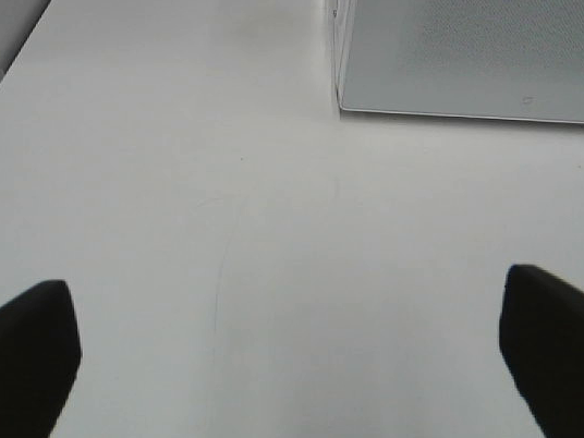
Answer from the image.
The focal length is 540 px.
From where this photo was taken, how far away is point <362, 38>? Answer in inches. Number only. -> 17.6
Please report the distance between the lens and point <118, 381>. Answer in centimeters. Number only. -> 35.7
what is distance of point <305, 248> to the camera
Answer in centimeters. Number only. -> 43.0
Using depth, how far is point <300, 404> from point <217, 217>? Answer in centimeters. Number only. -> 16.6
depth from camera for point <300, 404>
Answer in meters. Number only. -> 0.354
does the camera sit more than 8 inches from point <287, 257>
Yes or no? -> Yes.
